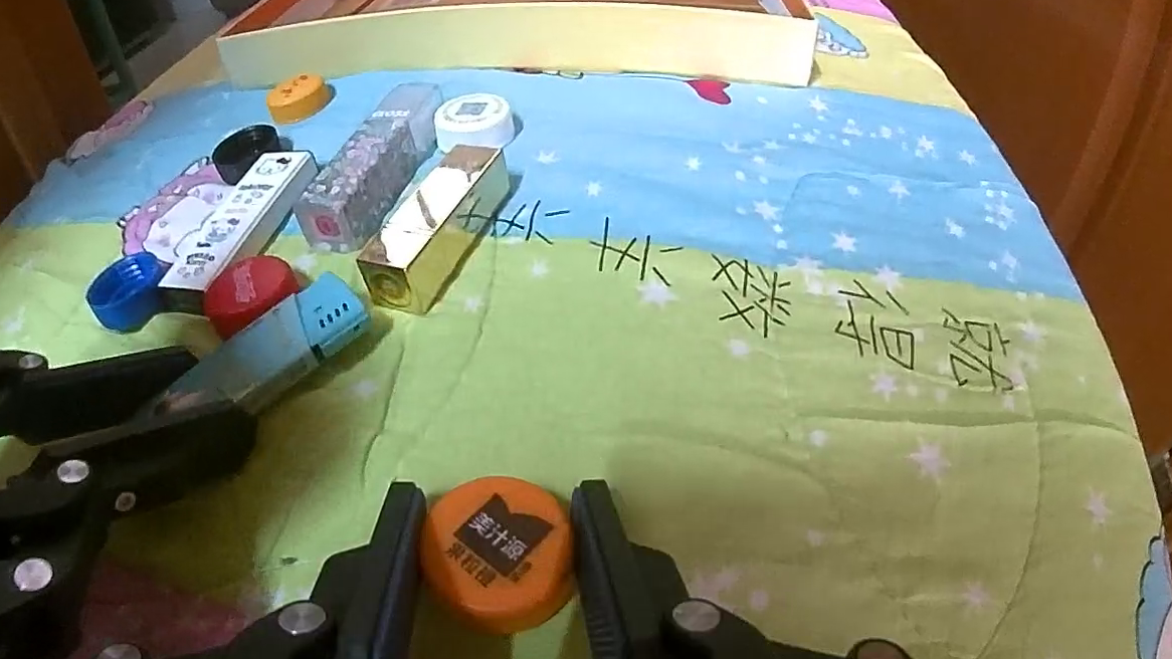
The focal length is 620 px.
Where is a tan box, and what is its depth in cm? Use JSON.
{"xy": [443, 217], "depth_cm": 17.3}
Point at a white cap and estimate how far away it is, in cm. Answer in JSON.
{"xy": [476, 118], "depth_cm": 21.8}
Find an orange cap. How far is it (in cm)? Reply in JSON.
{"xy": [499, 543], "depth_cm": 11.0}
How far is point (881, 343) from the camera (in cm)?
14.8
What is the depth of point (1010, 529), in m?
0.11
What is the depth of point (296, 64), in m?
0.28
